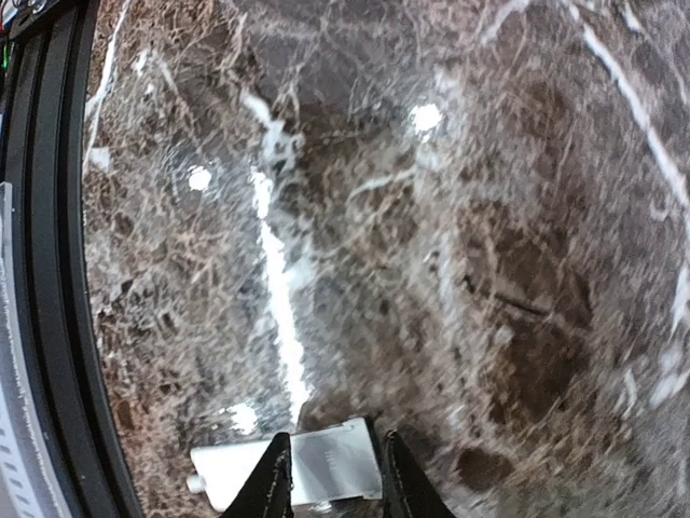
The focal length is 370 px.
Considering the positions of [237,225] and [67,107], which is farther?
[67,107]

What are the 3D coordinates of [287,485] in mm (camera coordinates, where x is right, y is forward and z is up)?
(-11, 71, -50)

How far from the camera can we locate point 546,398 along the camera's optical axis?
87mm

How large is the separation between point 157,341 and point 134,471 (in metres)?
0.058

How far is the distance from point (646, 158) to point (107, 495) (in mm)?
238

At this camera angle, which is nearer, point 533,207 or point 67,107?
point 533,207

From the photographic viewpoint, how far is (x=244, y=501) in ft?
0.200

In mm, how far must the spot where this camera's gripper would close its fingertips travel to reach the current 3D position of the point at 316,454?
8

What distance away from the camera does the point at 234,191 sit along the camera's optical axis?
0.354 ft

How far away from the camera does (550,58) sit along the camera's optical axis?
9.0 centimetres

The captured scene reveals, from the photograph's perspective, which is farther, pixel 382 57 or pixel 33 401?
pixel 33 401

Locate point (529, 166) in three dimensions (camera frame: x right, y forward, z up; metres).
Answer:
(0.054, 0.091, 0.026)

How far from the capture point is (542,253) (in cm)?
9.0

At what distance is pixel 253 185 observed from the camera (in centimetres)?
10.7

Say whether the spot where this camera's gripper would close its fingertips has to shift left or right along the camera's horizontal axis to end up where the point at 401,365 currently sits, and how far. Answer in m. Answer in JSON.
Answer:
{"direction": "right", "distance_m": 0.018}

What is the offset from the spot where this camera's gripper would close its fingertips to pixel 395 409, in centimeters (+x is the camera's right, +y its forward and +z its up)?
(1.6, 0.2, 1.0)

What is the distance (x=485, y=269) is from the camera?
3.65 inches

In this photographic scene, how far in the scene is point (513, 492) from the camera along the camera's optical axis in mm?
87

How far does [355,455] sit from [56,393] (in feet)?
0.427

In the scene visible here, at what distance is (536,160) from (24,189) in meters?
0.209

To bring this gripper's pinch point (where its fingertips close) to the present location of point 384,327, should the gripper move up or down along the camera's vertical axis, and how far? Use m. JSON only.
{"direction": "up", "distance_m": 0.034}

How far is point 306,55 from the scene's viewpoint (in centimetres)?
10.5

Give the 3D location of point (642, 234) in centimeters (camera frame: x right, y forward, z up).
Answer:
(9.1, 8.3, 0.7)

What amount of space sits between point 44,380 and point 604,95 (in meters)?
0.242
